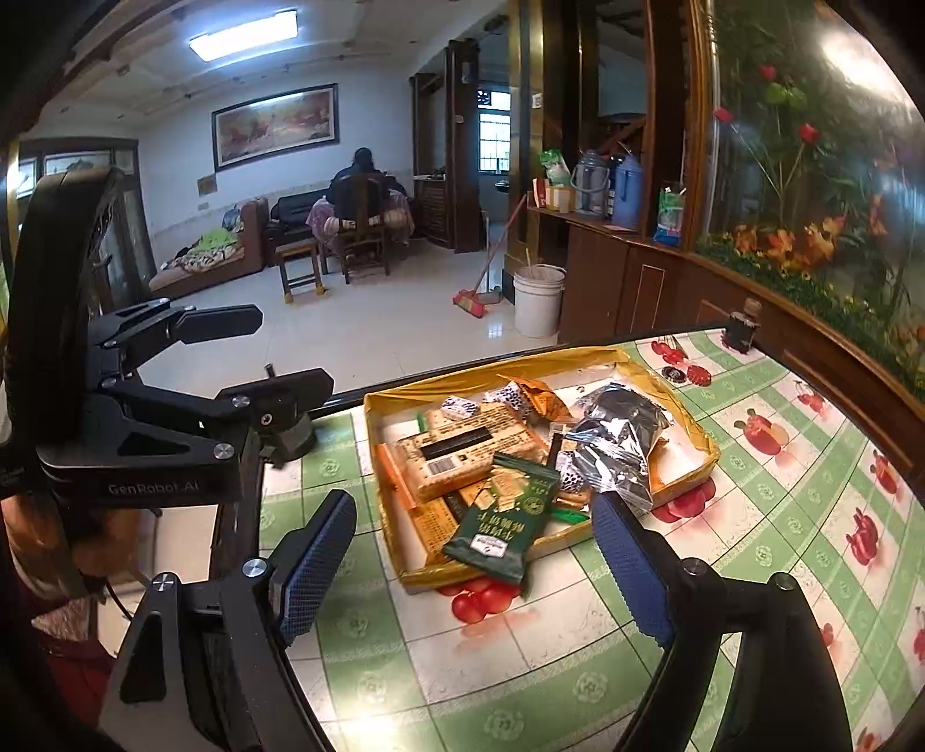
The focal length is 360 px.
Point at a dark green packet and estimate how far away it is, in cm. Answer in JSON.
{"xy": [492, 539], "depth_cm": 20.7}
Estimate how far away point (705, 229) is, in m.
1.111
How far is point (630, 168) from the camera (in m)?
1.250
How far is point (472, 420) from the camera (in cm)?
30.2
